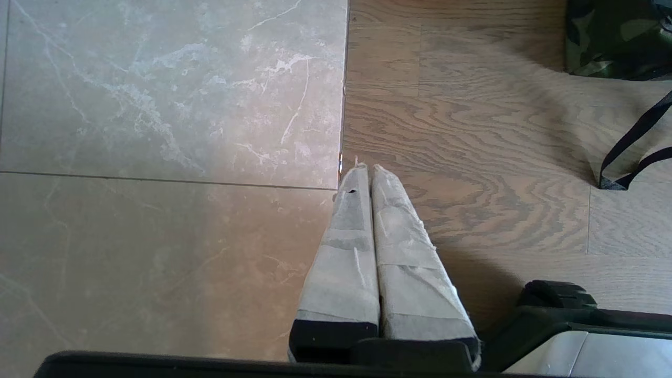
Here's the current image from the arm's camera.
Q1. I need to know if pixel (285, 158) is closer than 260 millimetres to the camera.
A1. No

Q2. I'd like to know the distance between pixel (250, 235) and pixel (249, 309).
A2. Approx. 128 millimetres

Q3. How far is pixel (285, 158) to pixel (518, 61)?
A3. Approx. 444 millimetres

Q4. Camera distance of pixel (518, 61)?
A4. Approx. 590 millimetres

Q5. Measure how far pixel (521, 160) and pixel (180, 113) are from each other.
A5. Approx. 603 millimetres

Q6. From the camera, how far is pixel (521, 160)?
A6. Approx. 590 millimetres

Q7. How far is pixel (250, 235) from where the picture was taken?
A7. Approx. 588 millimetres

Q8. Is the separation between pixel (152, 143) and the camera under 300 millimetres?
A8. No

